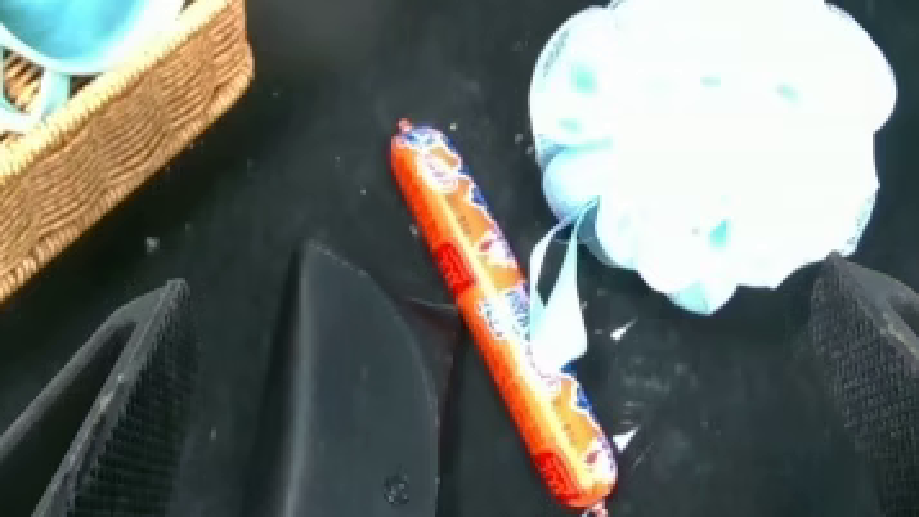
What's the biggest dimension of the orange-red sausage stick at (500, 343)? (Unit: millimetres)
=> 171 millimetres
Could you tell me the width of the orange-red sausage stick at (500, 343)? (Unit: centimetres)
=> 2.5 centimetres
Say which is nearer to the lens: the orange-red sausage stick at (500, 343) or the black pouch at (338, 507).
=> the black pouch
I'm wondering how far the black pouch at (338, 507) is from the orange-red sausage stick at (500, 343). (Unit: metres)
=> 0.088 metres
